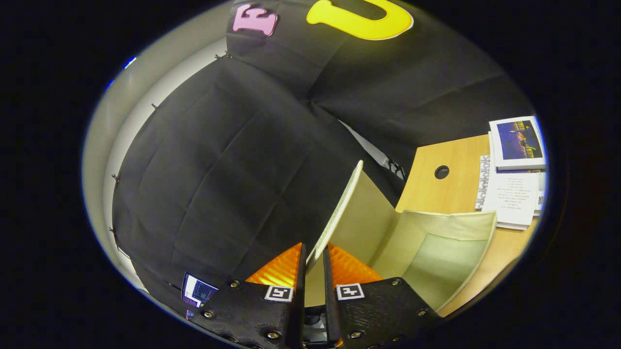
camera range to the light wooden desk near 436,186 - 408mm
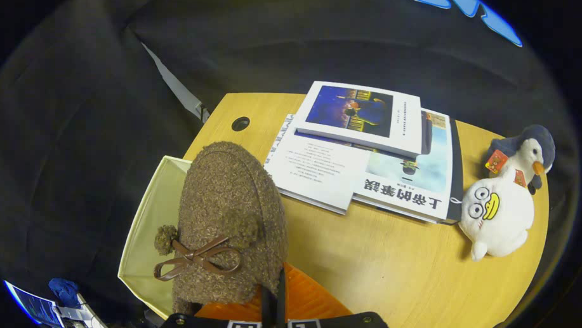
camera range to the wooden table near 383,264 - 306mm
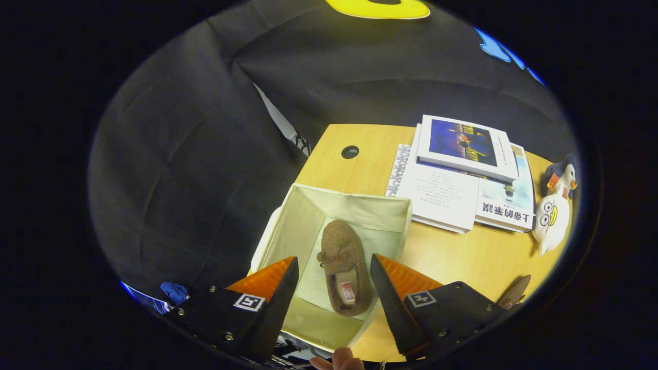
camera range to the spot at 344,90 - 492mm
